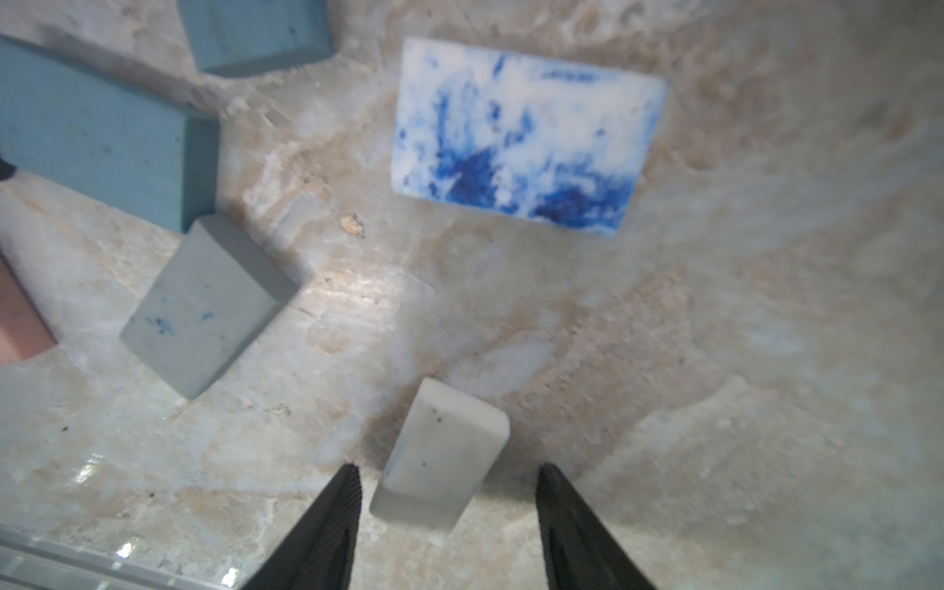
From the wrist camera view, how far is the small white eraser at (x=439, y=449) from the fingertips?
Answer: approx. 0.7 in
